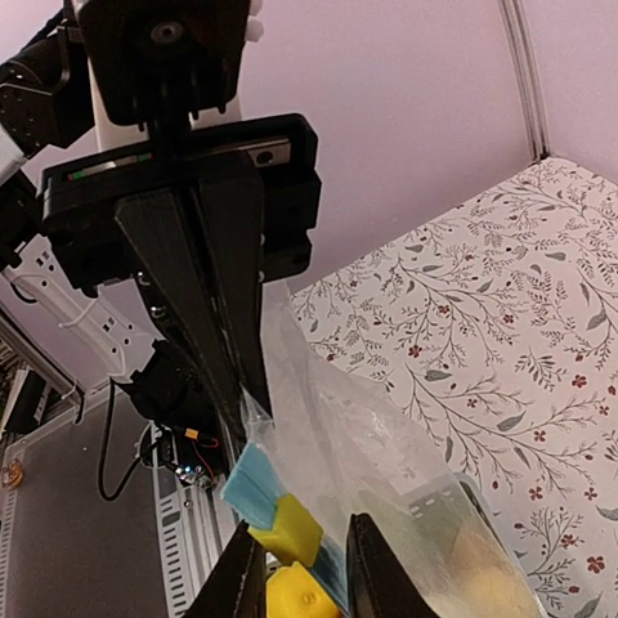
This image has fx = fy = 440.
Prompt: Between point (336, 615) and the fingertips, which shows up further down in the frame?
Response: In the frame, point (336, 615) appears further down.

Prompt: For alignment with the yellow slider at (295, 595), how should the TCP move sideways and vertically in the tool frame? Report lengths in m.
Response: Slide 0.004 m left and 0.229 m down.

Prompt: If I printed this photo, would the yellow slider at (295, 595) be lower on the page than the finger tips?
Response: Yes.

